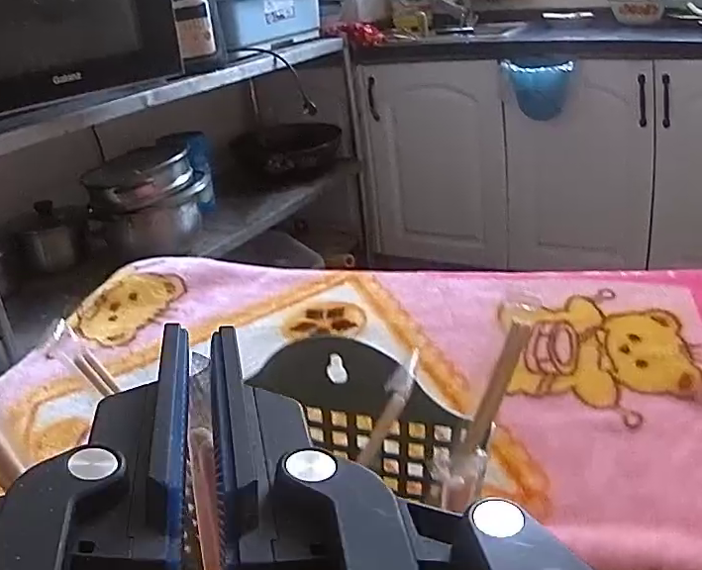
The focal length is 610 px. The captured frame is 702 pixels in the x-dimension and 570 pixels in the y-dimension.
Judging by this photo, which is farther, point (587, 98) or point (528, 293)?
point (587, 98)

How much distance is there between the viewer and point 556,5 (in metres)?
1.801

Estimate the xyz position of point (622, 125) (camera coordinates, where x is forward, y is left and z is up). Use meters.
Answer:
(1.373, -0.694, 0.359)

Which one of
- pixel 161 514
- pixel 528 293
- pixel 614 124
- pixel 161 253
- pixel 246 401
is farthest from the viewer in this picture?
pixel 614 124

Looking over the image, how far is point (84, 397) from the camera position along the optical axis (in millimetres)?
549

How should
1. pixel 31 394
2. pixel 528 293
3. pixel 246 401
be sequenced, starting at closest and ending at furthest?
pixel 246 401 < pixel 31 394 < pixel 528 293

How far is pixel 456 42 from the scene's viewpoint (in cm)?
148.3

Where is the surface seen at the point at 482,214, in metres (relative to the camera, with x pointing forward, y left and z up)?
(1.678, -0.374, 0.187)

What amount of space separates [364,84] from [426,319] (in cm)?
118.6

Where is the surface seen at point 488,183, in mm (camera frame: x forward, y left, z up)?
(1623, -383, 263)

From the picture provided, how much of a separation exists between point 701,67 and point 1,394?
1.511 metres

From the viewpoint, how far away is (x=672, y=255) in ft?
4.783

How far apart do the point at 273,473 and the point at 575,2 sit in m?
2.067

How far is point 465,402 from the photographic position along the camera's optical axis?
50.8 cm

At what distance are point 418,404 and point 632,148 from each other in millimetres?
1324

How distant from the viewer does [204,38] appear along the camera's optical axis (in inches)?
45.11

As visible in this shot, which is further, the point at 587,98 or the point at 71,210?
the point at 587,98

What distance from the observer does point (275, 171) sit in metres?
1.513

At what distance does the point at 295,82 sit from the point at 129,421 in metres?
1.793

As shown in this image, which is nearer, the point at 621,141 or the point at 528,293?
the point at 528,293

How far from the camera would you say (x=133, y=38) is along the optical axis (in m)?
0.874

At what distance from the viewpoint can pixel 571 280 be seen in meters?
0.670
